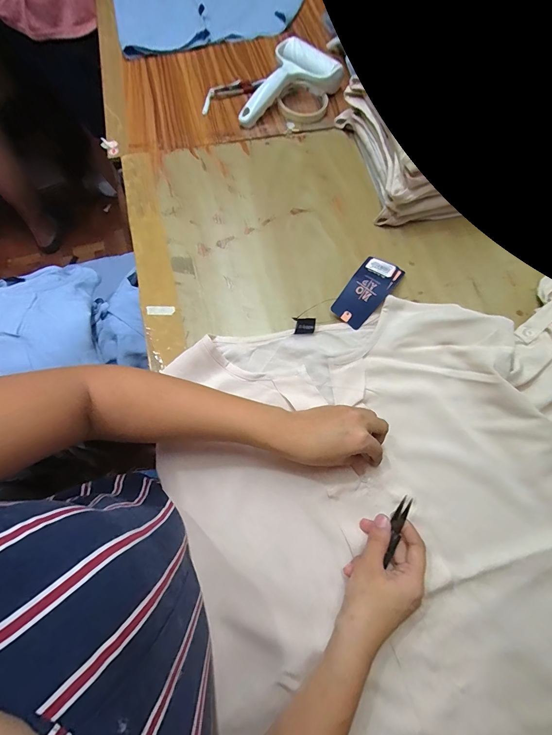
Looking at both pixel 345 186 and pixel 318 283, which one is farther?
pixel 345 186

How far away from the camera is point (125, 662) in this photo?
6.26 inches

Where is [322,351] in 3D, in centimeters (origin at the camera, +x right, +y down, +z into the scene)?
(5.7, -1.9, 41.0)

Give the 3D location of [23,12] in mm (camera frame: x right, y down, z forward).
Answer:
(-523, -733, 698)

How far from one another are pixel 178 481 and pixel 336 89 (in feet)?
2.170

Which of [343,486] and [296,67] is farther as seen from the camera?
[296,67]

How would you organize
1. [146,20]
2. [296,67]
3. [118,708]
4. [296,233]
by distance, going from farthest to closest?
[146,20]
[296,67]
[296,233]
[118,708]

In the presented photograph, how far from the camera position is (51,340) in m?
0.425

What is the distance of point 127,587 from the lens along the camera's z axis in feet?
0.582

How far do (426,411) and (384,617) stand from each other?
211 mm

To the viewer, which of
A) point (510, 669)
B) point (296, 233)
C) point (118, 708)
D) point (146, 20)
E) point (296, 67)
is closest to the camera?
point (118, 708)

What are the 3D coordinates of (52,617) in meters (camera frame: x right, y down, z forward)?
(-0.096, 0.107, 0.144)

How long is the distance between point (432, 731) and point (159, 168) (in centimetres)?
71.7

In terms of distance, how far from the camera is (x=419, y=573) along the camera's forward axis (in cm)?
29.6

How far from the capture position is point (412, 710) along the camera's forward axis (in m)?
0.306

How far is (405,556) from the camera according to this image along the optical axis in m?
0.316

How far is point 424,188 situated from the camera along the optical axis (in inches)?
16.93

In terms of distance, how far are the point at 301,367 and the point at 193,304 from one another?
6.34 inches

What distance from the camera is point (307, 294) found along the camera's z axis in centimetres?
44.3

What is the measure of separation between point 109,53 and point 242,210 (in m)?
0.430

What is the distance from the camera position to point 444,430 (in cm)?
38.5

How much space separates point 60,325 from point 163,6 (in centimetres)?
75.4

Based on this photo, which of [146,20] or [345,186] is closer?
[345,186]
